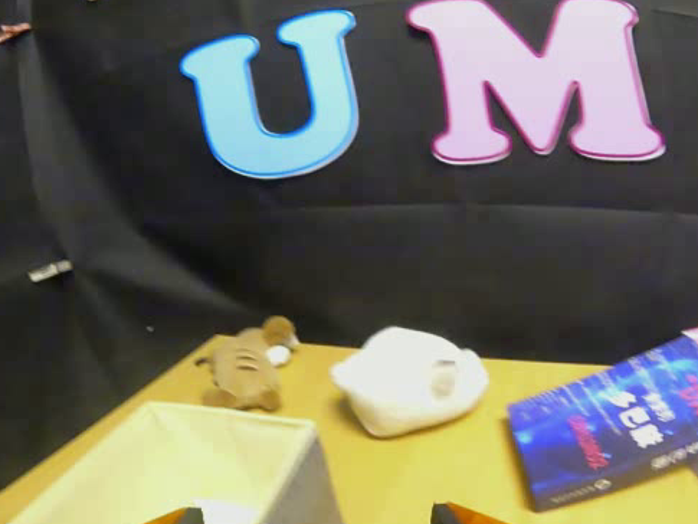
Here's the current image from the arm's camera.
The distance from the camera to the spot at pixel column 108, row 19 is 85.2 cm.
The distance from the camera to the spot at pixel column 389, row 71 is 71.5 cm.
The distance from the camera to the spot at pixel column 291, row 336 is 84.0 cm.
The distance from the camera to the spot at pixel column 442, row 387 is 53.1 cm.
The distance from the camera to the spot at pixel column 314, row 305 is 91.7 cm.
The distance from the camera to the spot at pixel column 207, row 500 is 46.7 cm.
